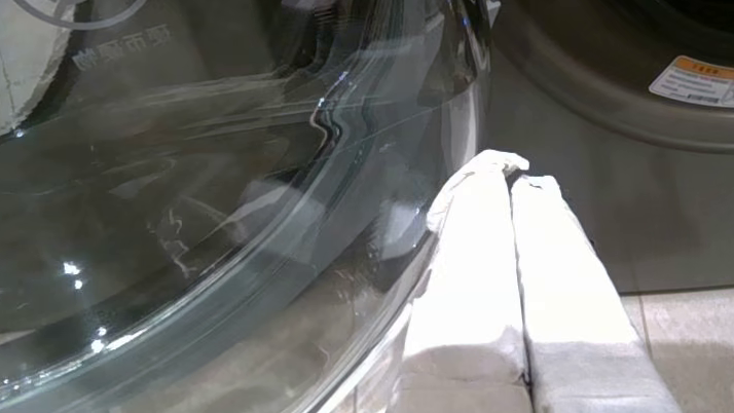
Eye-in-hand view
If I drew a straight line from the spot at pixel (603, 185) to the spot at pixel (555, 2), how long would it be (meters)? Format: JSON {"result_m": 0.194}
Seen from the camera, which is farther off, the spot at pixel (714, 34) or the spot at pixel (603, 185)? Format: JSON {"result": "spot at pixel (603, 185)"}
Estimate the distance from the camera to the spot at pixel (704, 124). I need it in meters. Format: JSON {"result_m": 0.531}
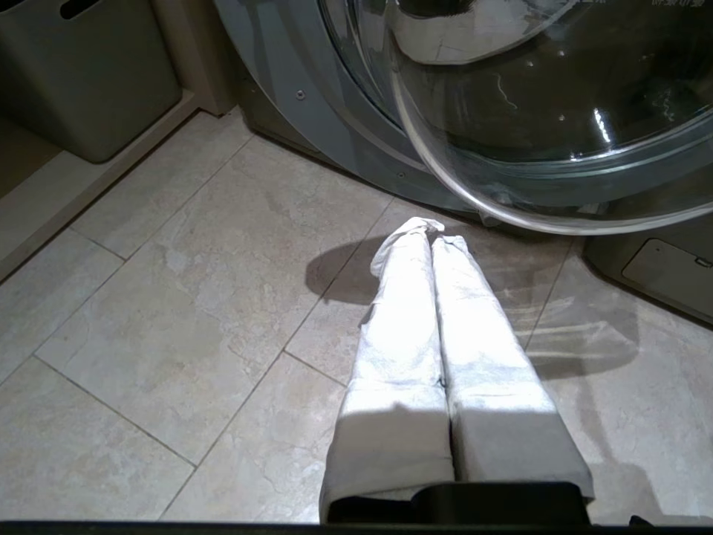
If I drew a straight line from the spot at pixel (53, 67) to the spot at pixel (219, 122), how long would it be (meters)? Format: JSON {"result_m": 0.335}
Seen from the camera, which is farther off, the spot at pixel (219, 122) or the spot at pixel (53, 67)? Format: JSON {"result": "spot at pixel (219, 122)"}
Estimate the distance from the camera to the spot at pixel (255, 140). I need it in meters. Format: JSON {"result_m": 1.042}
